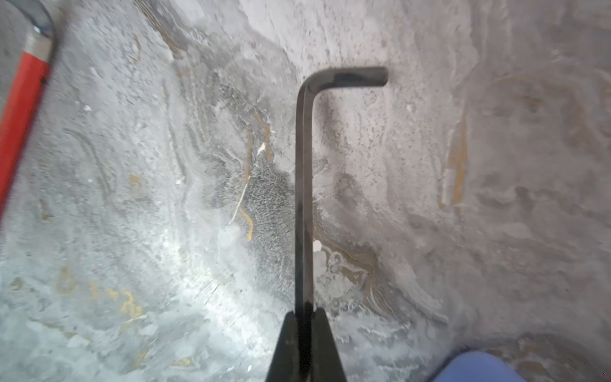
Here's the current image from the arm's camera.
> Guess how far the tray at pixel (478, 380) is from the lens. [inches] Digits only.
4.6
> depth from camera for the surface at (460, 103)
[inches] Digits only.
5.4
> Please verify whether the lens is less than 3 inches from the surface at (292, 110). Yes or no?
No
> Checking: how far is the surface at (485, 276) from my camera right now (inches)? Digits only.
5.4
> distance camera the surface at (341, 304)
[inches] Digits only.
5.5
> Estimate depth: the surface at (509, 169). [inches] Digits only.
5.4
